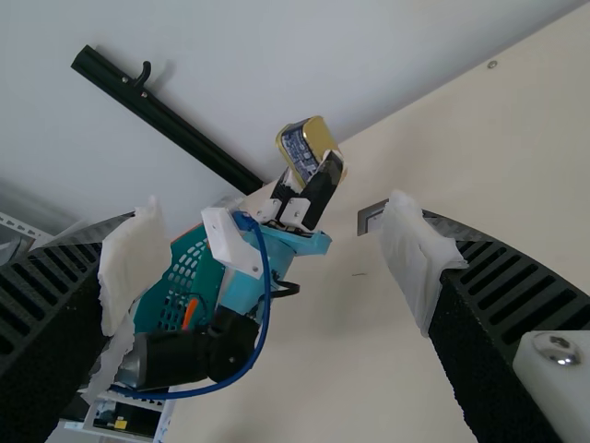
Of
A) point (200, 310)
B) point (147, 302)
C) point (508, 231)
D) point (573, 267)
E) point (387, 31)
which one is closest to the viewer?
point (573, 267)

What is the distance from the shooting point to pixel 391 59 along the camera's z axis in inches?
25.41

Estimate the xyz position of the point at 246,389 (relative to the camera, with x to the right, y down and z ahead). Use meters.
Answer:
(-0.080, 0.273, 0.587)

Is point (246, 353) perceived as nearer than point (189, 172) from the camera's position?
Yes

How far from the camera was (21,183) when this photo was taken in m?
1.15

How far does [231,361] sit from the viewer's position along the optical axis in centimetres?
36.9

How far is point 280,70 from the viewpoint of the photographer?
27.51 inches

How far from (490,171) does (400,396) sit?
0.30 m

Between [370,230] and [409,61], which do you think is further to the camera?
[409,61]

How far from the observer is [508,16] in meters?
0.56

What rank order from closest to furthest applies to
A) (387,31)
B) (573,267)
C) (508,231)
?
1. (573,267)
2. (508,231)
3. (387,31)

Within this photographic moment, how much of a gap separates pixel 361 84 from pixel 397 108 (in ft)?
0.29

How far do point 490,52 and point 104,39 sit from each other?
0.71 metres

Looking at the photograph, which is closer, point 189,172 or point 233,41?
point 233,41

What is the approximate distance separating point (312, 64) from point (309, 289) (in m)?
0.41

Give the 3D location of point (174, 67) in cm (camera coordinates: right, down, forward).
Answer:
(-24.6, -31.0, 72.9)

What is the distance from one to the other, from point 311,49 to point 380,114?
0.628ft

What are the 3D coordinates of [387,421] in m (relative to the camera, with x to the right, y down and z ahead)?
(0.102, 0.224, 0.402)

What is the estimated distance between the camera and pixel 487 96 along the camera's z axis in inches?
21.05

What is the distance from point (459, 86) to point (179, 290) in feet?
2.67

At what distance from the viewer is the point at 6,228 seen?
3.631ft

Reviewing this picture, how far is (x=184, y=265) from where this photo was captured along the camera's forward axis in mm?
1023

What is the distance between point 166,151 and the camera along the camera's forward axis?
36.46 inches
